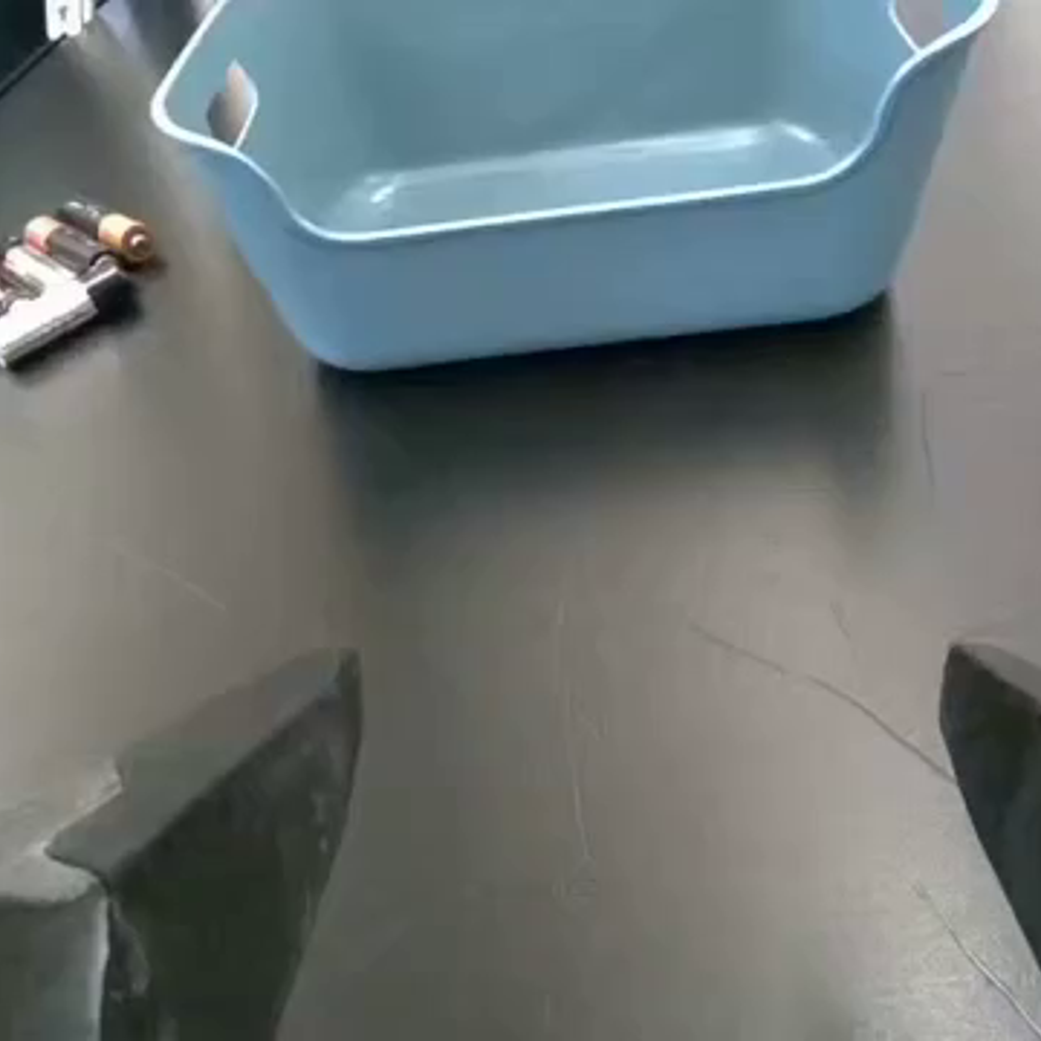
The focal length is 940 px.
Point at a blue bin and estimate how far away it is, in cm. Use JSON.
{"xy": [527, 174], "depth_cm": 35.1}
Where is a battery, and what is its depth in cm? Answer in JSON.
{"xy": [122, 232], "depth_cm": 33.7}
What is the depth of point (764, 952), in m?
0.157
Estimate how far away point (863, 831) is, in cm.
16.9
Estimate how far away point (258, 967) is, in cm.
8.1
